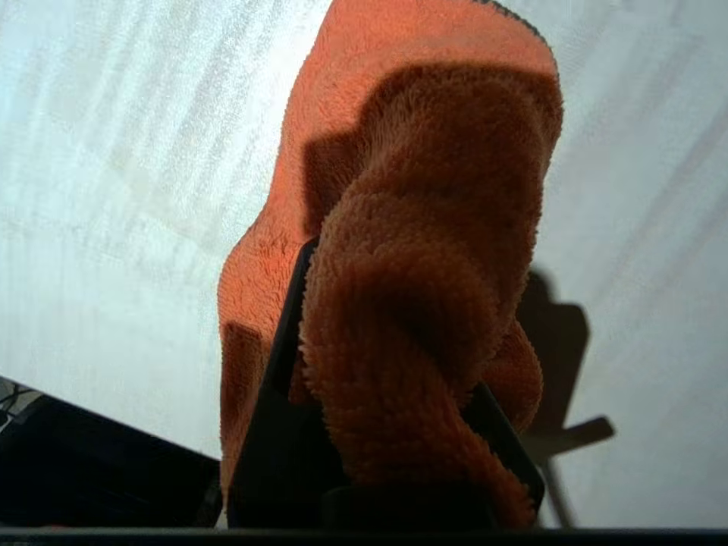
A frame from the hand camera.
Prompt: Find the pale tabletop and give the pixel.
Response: (22, 152)

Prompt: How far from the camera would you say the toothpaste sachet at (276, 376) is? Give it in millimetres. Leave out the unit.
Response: not visible

